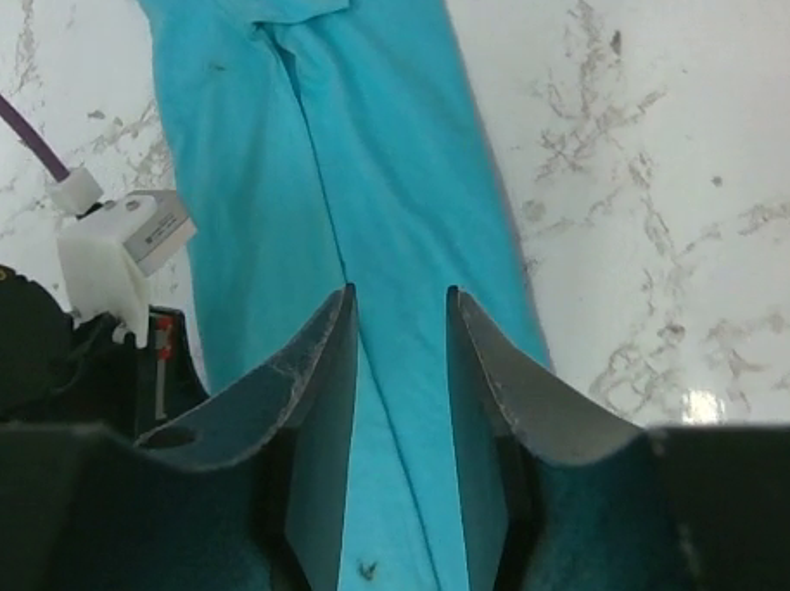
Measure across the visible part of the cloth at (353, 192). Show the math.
True size ≈ 19.6 cm
Endpoints: (195, 236), (490, 156)
Size in the image = √((490 − 195)² + (236 − 156)²) = 306 px
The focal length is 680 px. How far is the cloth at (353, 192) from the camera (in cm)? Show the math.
Distance from the camera = focal length × true size / size in the image = 680 × 19.6 / 306 = 43.6 cm
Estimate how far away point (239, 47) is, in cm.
44.5
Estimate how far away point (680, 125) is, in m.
0.363
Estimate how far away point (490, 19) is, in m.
0.405
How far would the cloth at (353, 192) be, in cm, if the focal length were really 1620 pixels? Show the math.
Distance from the camera = focal length × true size / size in the image = 1620 × 19.6 / 306 = 103.8 cm
